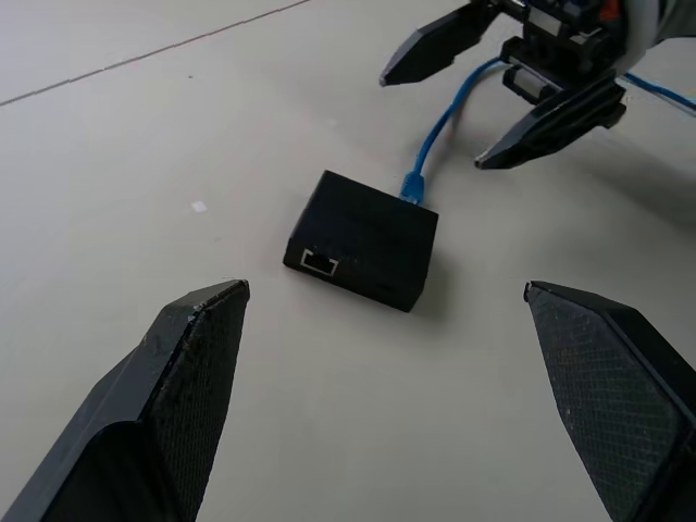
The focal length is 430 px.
Hey, how wide's the box?
5.7 centimetres.
Distance of the box from the lens?
18.0 centimetres.
